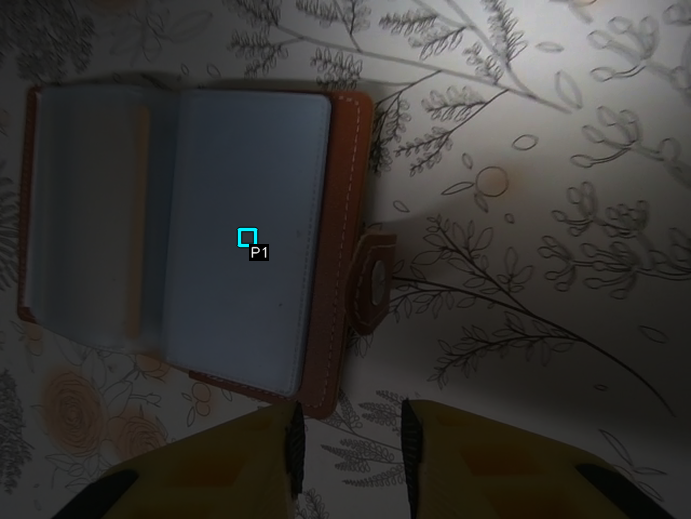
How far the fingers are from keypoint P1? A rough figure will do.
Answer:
72 millimeters
